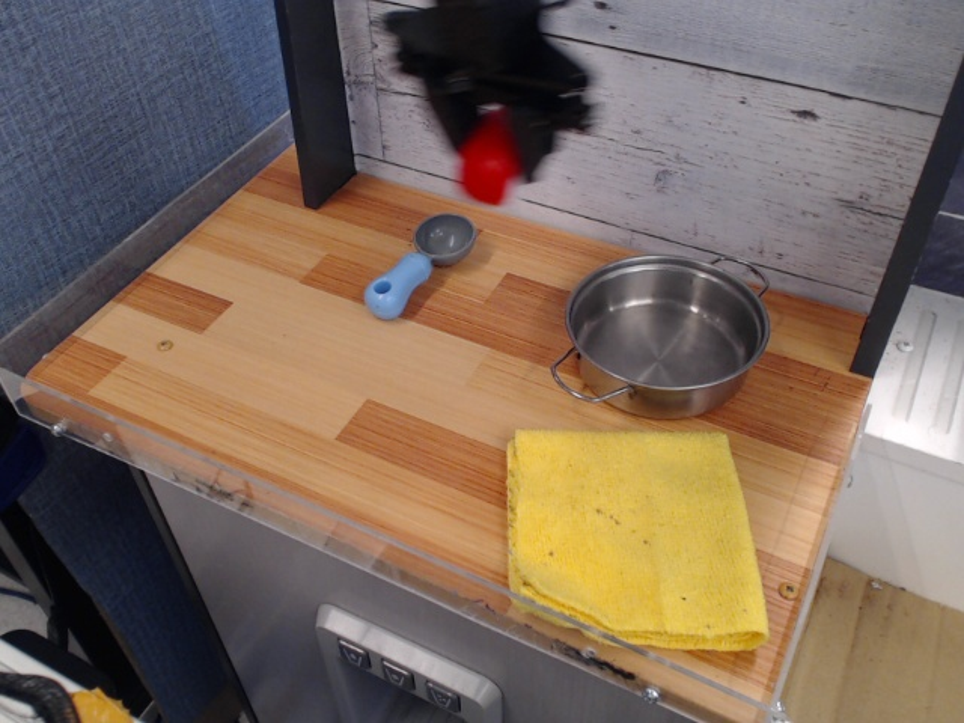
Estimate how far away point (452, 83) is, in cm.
41.4
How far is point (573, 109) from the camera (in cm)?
38.8
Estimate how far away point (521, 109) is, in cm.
39.2
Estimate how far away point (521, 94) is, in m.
0.394
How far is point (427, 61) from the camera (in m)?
0.414
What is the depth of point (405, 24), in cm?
40.7
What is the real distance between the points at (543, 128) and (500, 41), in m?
0.046
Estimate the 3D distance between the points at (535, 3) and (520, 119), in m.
0.048
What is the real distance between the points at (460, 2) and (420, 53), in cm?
7.8
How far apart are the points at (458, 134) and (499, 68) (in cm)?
5.9
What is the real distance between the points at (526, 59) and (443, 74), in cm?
4.5
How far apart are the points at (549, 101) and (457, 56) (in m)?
0.044
